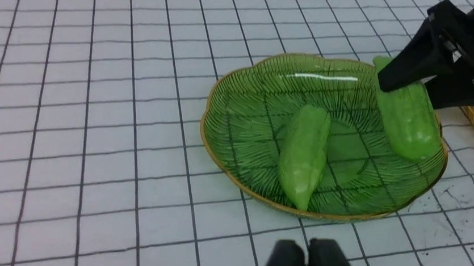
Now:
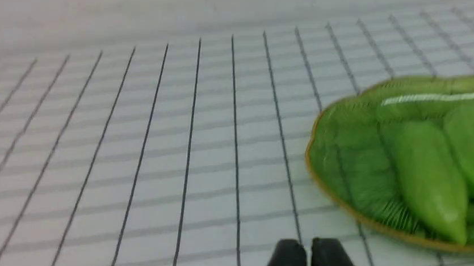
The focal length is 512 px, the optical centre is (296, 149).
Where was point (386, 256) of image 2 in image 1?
[260, 216]
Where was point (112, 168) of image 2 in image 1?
[10, 118]
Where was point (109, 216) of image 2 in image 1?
[11, 167]
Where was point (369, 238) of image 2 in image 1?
[248, 201]
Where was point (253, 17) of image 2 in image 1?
out of view
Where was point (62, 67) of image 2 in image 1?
out of view
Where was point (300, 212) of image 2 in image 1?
[192, 176]
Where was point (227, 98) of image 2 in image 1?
[124, 52]
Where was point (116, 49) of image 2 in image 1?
out of view
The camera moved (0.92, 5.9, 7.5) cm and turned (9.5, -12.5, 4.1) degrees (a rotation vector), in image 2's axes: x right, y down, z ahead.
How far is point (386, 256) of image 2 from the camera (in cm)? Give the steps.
Same point in image 1: (260, 216)
Lens distortion: small
Corrected for the turn = (260, 216) rotated by (-9.5, 12.5, -4.1) degrees = (382, 305)
Disparity in y = 305 - 256 = 49 px
Pixels from centre = 305 - 149 = 156 px
Depth = (focal length * move down - pixels from centre * move ahead) / disparity = (512 * 5.9 - 156 * 7.5) / 49 = (3020.8 - 1170) / 49 = 1850.8 / 49 = 37.8 cm
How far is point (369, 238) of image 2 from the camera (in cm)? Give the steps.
Same point in image 1: (248, 201)
Lens distortion: small
Corrected for the turn = (248, 201) rotated by (-9.5, 12.5, -4.1) degrees = (368, 289)
Disparity in y = 289 - 238 = 51 px
Pixels from centre = 289 - 149 = 140 px
Depth = (focal length * move down - pixels from centre * move ahead) / disparity = (512 * 5.9 - 140 * 7.5) / 51 = (3020.8 - 1050) / 51 = 1970.8 / 51 = 38.6 cm
